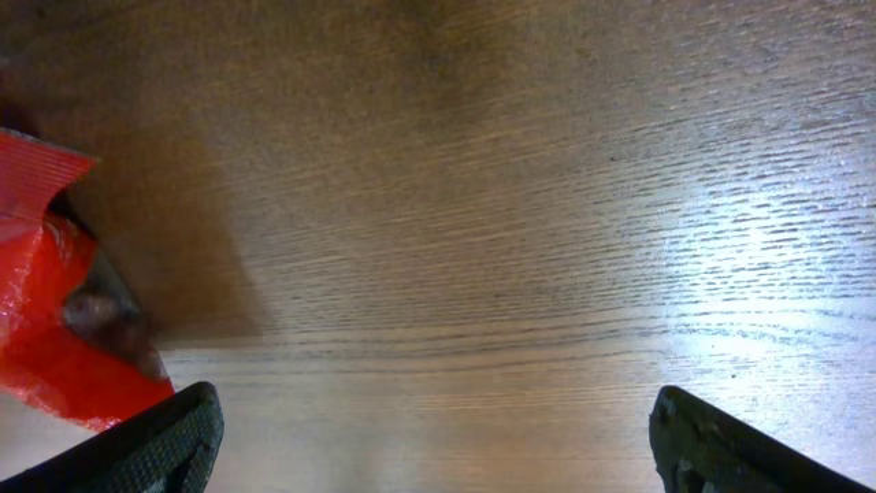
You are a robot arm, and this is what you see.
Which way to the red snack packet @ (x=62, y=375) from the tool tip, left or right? left
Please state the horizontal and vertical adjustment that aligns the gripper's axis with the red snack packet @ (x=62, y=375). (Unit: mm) 152 millimetres left, 52 millimetres down
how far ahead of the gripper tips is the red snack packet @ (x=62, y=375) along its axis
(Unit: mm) 68 millimetres
